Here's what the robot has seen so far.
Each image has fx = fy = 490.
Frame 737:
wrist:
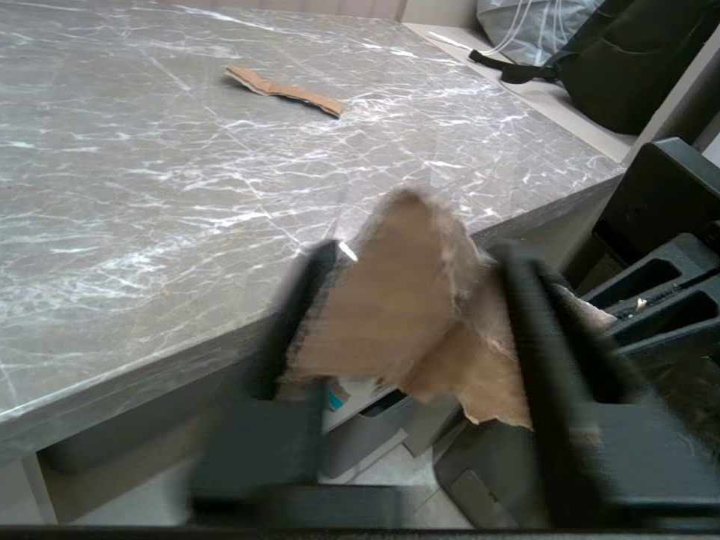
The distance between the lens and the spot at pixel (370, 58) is 77.6 cm.
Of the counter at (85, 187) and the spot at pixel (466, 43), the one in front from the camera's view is the counter at (85, 187).
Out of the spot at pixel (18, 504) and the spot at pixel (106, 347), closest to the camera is the spot at pixel (106, 347).
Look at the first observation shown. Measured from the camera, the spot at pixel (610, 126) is 79.9 cm away.
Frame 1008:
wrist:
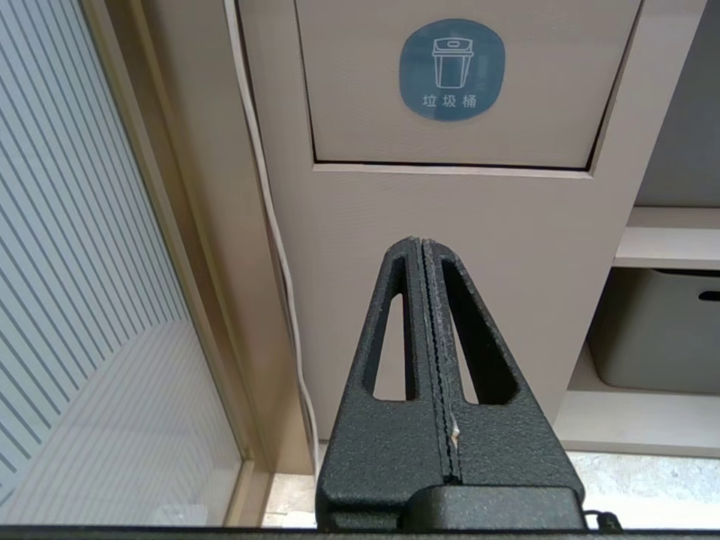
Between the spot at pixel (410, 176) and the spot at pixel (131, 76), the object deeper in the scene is the spot at pixel (410, 176).
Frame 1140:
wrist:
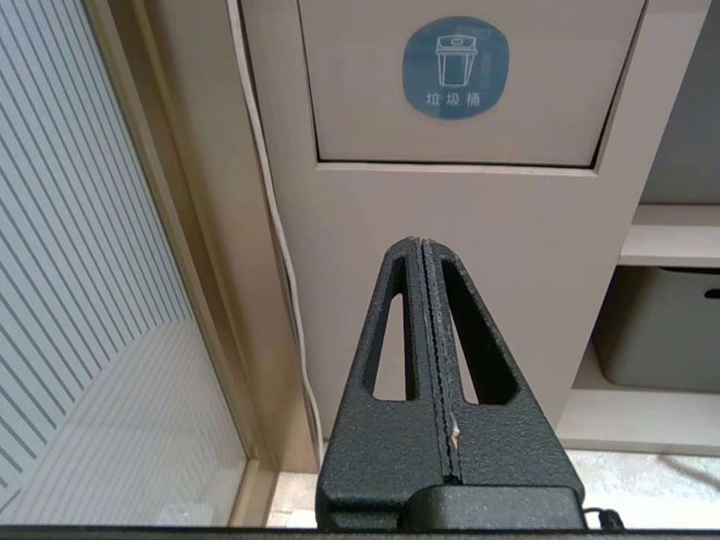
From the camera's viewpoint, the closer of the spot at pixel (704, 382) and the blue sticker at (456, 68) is the blue sticker at (456, 68).
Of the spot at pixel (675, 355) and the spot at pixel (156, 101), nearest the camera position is the spot at pixel (156, 101).
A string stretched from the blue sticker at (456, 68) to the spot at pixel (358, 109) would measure 10.7 cm.
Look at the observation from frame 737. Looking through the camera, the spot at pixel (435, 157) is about 56.0 cm away.
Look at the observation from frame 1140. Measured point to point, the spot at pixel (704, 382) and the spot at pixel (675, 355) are 11.2 cm apart.
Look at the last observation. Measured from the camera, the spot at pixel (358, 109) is 51.0 cm away.
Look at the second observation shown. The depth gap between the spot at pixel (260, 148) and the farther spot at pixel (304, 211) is 10.7 cm.
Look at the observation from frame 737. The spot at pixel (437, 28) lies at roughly 102.8 cm from the camera.
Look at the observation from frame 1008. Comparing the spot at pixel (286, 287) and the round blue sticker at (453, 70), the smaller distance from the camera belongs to the round blue sticker at (453, 70).
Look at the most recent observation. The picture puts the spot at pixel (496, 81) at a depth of 47.4 cm.
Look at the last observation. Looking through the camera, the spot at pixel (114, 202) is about 40.2 cm away.
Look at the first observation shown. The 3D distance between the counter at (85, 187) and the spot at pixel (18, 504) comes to 22.5 cm.
